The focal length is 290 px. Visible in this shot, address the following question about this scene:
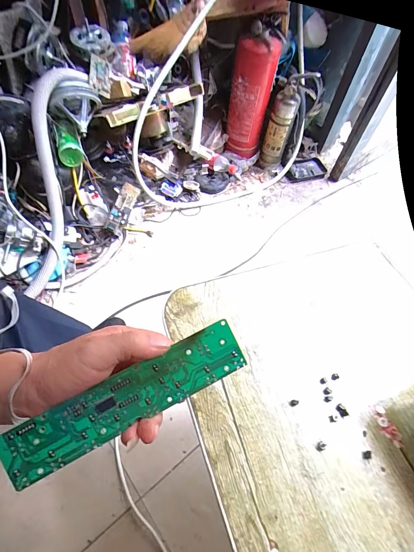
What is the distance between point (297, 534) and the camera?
0.26 m

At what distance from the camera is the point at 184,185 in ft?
3.70

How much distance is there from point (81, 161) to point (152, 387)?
2.847 feet

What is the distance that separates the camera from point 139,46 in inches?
37.02

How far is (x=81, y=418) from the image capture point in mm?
241

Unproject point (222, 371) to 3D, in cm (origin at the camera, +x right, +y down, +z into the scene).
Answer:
(1.4, 8.5, 26.0)

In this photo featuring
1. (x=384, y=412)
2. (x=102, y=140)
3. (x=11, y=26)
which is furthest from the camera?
(x=102, y=140)

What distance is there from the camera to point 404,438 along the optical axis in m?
0.30

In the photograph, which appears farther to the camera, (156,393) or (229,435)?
(229,435)

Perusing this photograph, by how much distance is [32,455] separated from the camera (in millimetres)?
233

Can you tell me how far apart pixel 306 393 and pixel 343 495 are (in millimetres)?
92

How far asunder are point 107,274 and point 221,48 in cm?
87.5

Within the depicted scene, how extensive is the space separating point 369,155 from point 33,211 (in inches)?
52.73

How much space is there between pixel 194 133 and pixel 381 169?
3.047ft

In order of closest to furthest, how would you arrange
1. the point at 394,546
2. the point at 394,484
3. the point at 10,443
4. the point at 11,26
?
the point at 10,443
the point at 394,546
the point at 394,484
the point at 11,26

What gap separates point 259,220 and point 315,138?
1.695 ft

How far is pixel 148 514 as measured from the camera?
0.62 metres

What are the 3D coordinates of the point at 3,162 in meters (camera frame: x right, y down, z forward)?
(-0.586, -0.328, 0.846)

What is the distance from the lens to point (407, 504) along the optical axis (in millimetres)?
274

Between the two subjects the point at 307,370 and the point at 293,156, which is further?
the point at 293,156

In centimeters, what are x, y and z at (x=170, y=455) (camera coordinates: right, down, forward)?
(-8.6, 41.9, 68.4)

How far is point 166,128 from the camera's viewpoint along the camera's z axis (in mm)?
1037

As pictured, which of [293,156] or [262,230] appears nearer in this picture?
[262,230]
